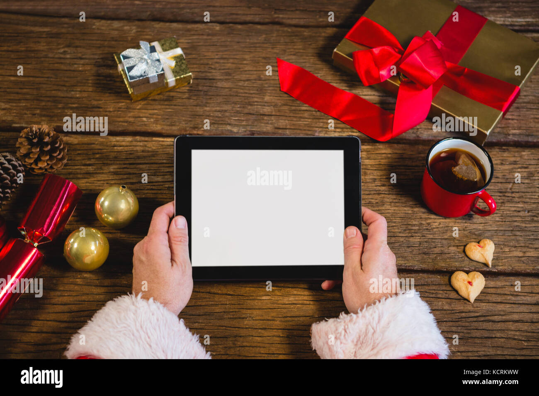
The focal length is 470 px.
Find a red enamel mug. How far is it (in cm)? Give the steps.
Pixel: (455, 198)
Endpoints: (456, 216), (457, 137)
Span in the image = sqrt((457 - 456)^2 + (216 - 137)^2) = 79 px
Actual span: about 10.3 cm
Distance = focal length * actual span / span in the image = 470 * 10.3 / 79 = 61.3 cm
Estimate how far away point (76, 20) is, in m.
0.75
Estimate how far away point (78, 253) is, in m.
0.59
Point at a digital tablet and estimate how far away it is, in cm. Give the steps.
Pixel: (268, 205)
Endpoints: (176, 204), (360, 205)
Span in the image = sqrt((360 - 176)^2 + (205 - 204)^2) = 184 px
Actual span: about 23.5 cm
Distance = focal length * actual span / span in the image = 470 * 23.5 / 184 = 60.0 cm
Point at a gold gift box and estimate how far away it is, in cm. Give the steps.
Pixel: (161, 81)
Endpoints: (127, 86), (186, 62)
Span in the image = sqrt((186 - 127)^2 + (86 - 62)^2) = 64 px
Actual span: about 9.5 cm
Distance = focal length * actual span / span in the image = 470 * 9.5 / 64 = 69.8 cm
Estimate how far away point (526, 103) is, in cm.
70.8
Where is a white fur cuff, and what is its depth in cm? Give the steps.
Pixel: (135, 333)
Endpoints: (75, 334), (197, 336)
Span in the image = sqrt((197 - 75)^2 + (336 - 334)^2) = 122 px
Actual span: about 14.5 cm
Distance = focal length * actual span / span in the image = 470 * 14.5 / 122 = 55.9 cm
